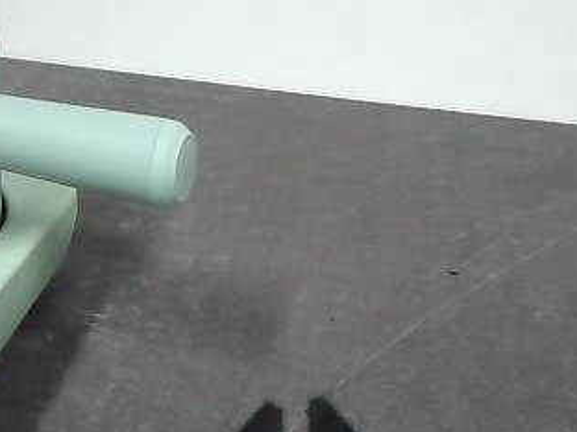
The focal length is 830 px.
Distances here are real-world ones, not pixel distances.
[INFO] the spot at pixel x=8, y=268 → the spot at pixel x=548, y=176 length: 41.9 cm
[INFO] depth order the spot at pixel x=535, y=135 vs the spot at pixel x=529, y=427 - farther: the spot at pixel x=535, y=135
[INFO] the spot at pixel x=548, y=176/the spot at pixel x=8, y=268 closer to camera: the spot at pixel x=8, y=268
